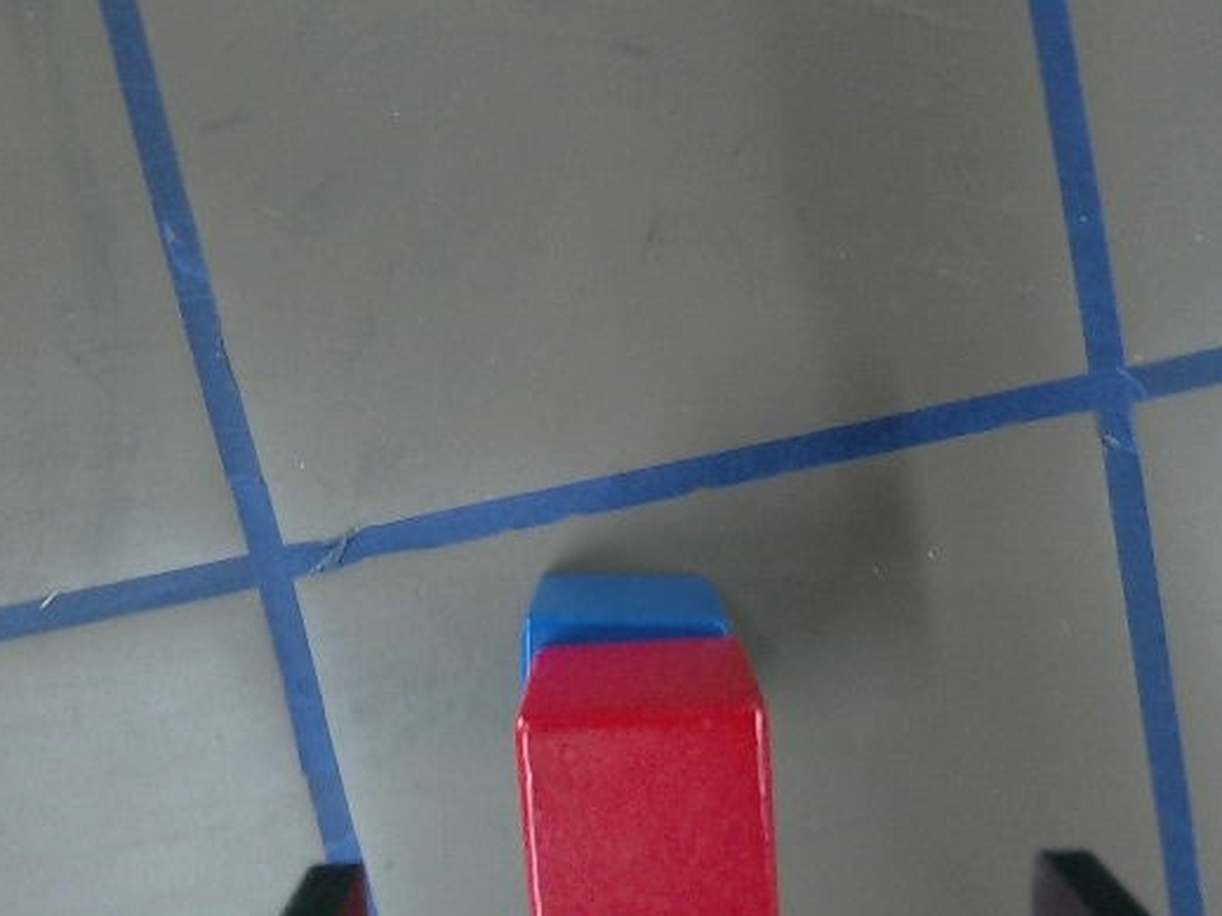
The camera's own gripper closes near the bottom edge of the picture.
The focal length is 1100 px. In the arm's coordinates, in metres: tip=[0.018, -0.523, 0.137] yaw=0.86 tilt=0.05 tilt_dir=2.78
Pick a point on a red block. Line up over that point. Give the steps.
Red block: pixel (646, 792)
Where the gripper would land: (678, 765)
Error right in the picture ≈ -0.007 m
Error up in the picture ≈ -0.006 m
Picture right, in the arm's axes = (cos(yaw), sin(yaw)) = (cos(0.86), sin(0.86)) = (0.652, 0.758)
Picture up, in the arm's axes = (-sin(yaw), cos(yaw)) = (-0.758, 0.652)
Move = error right · picture right + error up · picture up = -0.007 · (0.652, 0.758) + (-0.006) · (-0.758, 0.652) = (0.000, -0.009) m
Target = tip + move = (0.018, -0.523) + (0.000, -0.009) = (0.018, -0.532) m
Distance to move = √(0.000² + (-0.009)²) = 0.009 m
Already lined up (within 0.02 m)? 0.009 < 0.02, so yes
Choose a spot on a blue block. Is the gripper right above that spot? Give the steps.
Blue block: pixel (578, 606)
Where the gripper would land: (678, 765)
Error right in the picture ≈ -0.022 m
Error up in the picture ≈ 0.022 m
Picture right, in the arm's axes = (cos(yaw), sin(yaw)) = (cos(0.86), sin(0.86)) = (0.652, 0.758)
Picture up, in the arm's axes = (-sin(yaw), cos(yaw)) = (-0.758, 0.652)
Move = error right · picture right + error up · picture up = -0.022 · (0.652, 0.758) + 0.022 · (-0.758, 0.652) = (-0.031, -0.002) m
Target = tip + move = (0.018, -0.523) + (-0.031, -0.002) = (-0.013, -0.525) m
Distance to move = √((-0.031)² + (-0.002)²) = 0.031 m
Lined up (within 0.02 m)? 0.031 ≥ 0.02, so no
